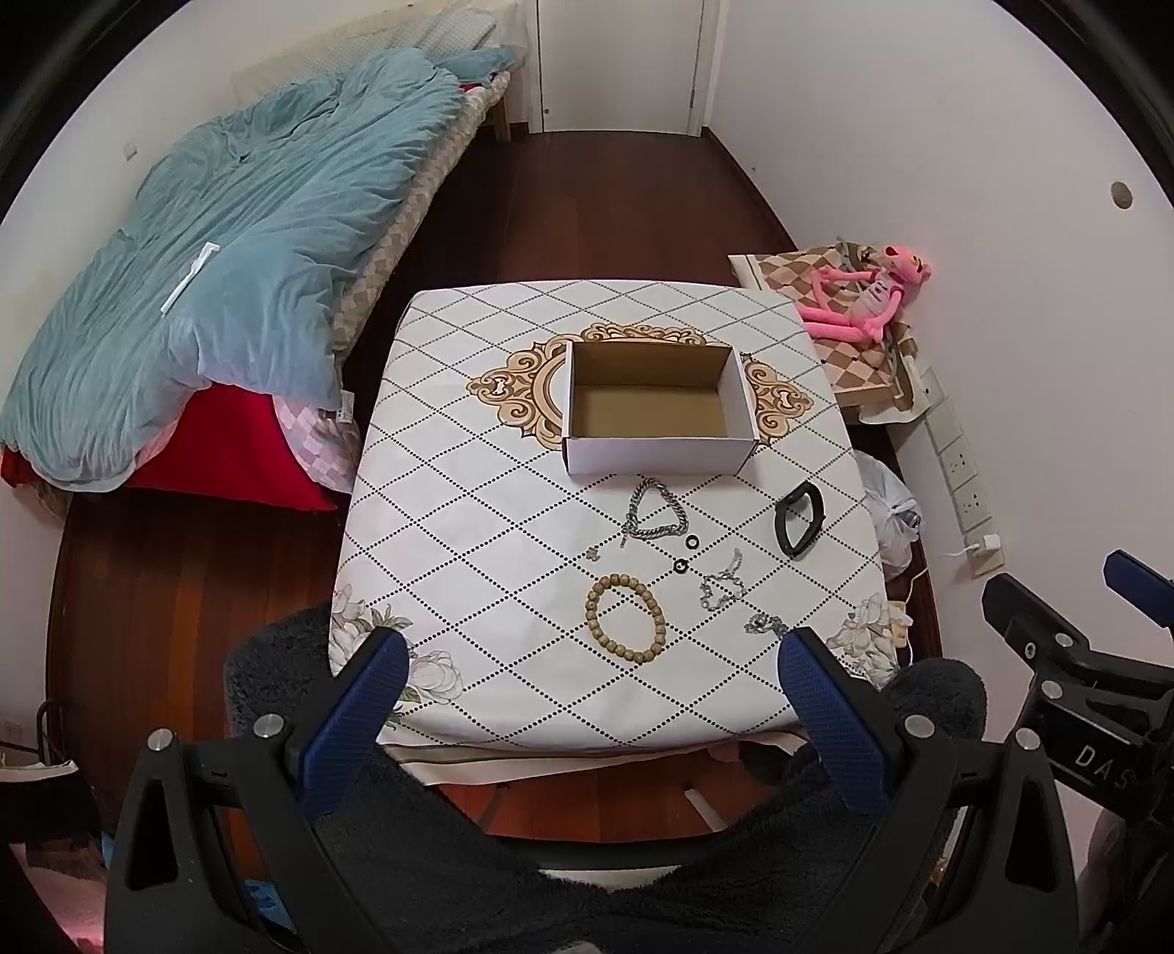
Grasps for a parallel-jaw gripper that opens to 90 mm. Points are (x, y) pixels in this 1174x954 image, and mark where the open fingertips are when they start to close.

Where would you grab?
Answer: [[716, 400], [755, 402]]

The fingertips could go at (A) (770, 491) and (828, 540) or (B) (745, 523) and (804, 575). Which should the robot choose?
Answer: A

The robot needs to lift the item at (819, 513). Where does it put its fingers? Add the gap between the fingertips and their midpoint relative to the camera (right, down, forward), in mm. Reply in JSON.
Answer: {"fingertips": [[776, 491], [820, 543]], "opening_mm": 72, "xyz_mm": [215, 19, 430]}

